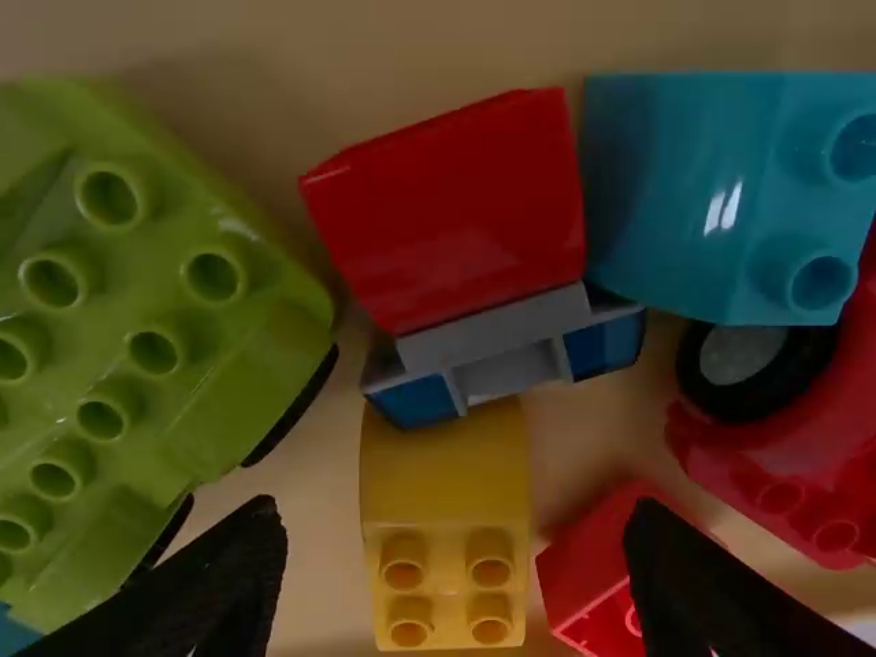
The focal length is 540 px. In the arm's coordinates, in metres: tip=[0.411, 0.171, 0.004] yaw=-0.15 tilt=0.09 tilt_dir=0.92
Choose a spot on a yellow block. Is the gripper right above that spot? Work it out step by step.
Yellow block: at (445, 486)
Where the gripper would land: (452, 527)
Gap right in the image ≈ -0.002 m
Gap up in the image ≈ 0.006 m
Image right, in the arm's axes = (cos(yaw), sin(yaw)) = (cos(-0.15), sin(-0.15)) = (0.989, -0.149)
Image up, in the arm's axes = (-sin(yaw), cos(yaw)) = (0.149, 0.989)
Move = gap right * image right + gap up * image up = -0.002 * (0.989, -0.149) + 0.006 * (0.149, 0.989) = (-0.001, 0.006) m
New position = tip + move = (0.411, 0.171) + (-0.001, 0.006) = (0.410, 0.177) m
Length of the move = sqrt((-0.001)^2 + 0.006^2) = 0.006 m
Lined up (within 0.02 m)? 0.006 < 0.02, so yes
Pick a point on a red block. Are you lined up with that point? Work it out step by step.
Red block: at (448, 218)
Where the gripper would land: (452, 527)
Gap right in the image ≈ -0.001 m
Gap up in the image ≈ 0.054 m
Image right, in the arm's axes = (cos(yaw), sin(yaw)) = (cos(-0.15), sin(-0.15)) = (0.989, -0.149)
Image up, in the arm's axes = (-sin(yaw), cos(yaw)) = (0.149, 0.989)
Move = gap right * image right + gap up * image up = -0.001 * (0.989, -0.149) + 0.054 * (0.149, 0.989) = (0.007, 0.054) m
New position = tip + move = (0.411, 0.171) + (0.007, 0.054) = (0.418, 0.225) m
Length of the move = sqrt(0.007^2 + 0.054^2) = 0.054 m
Lined up (within 0.02 m)? 0.054 >= 0.02, so no
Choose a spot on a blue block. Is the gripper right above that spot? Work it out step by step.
Blue block: at (731, 181)
Where the gripper would land: (452, 527)
Gap right in the image ≈ 0.034 m
Gap up in the image ≈ 0.060 m
Image right, in the arm's axes = (cos(yaw), sin(yaw)) = (cos(-0.15), sin(-0.15)) = (0.989, -0.149)
Image up, in the arm's axes = (-sin(yaw), cos(yaw)) = (0.149, 0.989)
Move = gap right * image right + gap up * image up = 0.034 * (0.989, -0.149) + 0.060 * (0.149, 0.989) = (0.043, 0.054) m
New position = tip + move = (0.411, 0.171) + (0.043, 0.054) = (0.454, 0.225) m
Length of the move = sqrt(0.043^2 + 0.054^2) = 0.069 m
Lined up (within 0.02 m)? 0.069 >= 0.02, so no
